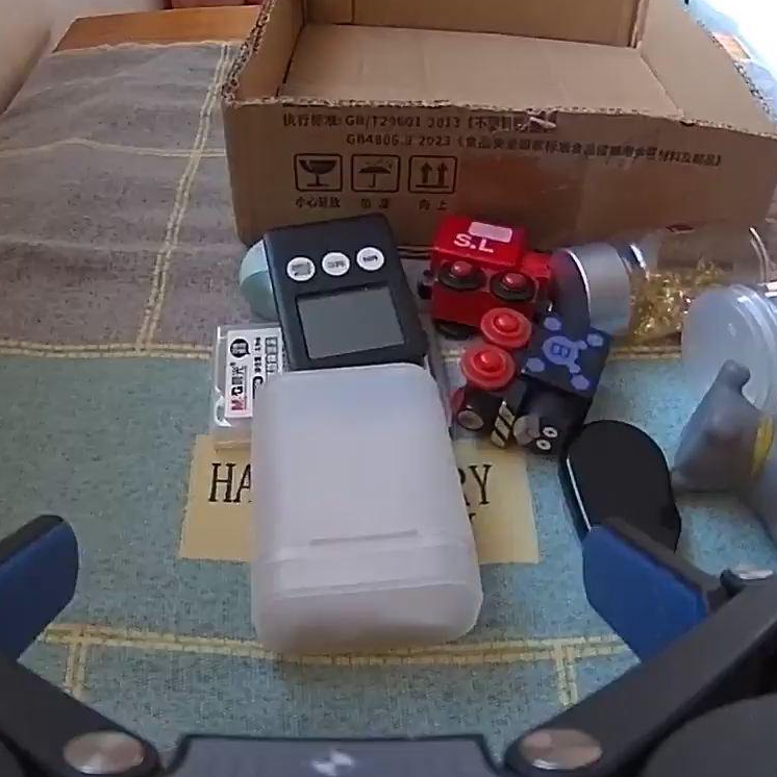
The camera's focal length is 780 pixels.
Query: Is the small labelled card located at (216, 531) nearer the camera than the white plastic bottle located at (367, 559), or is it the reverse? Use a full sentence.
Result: Of the small labelled card located at (216, 531) and the white plastic bottle located at (367, 559), the lower depth value goes to the white plastic bottle.
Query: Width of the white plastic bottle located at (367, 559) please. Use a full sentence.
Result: The white plastic bottle located at (367, 559) has a width of 2.4 in.
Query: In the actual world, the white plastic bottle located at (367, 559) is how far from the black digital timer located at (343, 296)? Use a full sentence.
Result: The distance of the white plastic bottle located at (367, 559) from the black digital timer located at (343, 296) is about 4.8 in.
